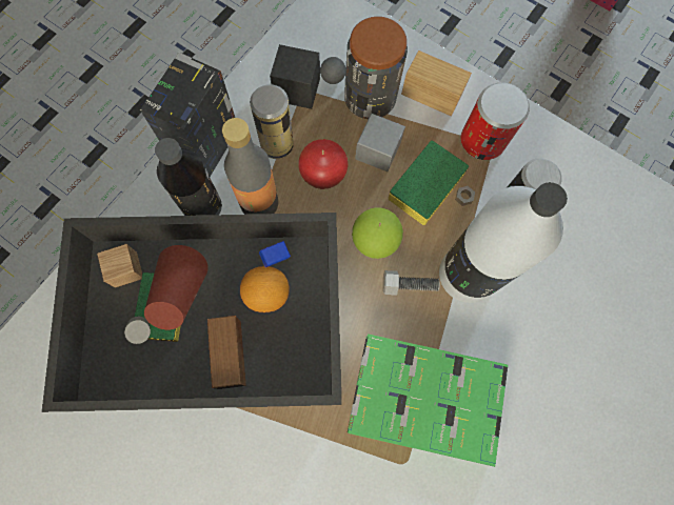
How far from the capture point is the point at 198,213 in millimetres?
783

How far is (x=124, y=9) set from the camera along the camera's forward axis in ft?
6.16

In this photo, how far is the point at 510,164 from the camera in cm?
87.0

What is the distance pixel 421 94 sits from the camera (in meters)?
0.87

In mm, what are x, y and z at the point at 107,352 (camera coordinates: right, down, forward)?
(-328, 144, 771)

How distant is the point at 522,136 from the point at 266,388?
56.5 cm

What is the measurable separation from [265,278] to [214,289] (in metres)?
0.11

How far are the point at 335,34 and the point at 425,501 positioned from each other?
747 millimetres

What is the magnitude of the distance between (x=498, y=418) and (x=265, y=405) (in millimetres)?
312

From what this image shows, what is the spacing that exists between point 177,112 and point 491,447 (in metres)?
0.61

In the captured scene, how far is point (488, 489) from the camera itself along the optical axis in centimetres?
73.7

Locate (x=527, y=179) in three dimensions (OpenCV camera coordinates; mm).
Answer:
(250, -96, 717)

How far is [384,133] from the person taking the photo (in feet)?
2.68

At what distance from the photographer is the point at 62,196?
1.69m

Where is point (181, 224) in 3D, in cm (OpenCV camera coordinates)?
(-21.7, -3.9, 75.3)

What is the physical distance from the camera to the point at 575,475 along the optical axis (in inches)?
29.31

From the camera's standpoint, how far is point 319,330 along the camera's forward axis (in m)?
0.79

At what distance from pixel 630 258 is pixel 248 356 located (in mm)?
592
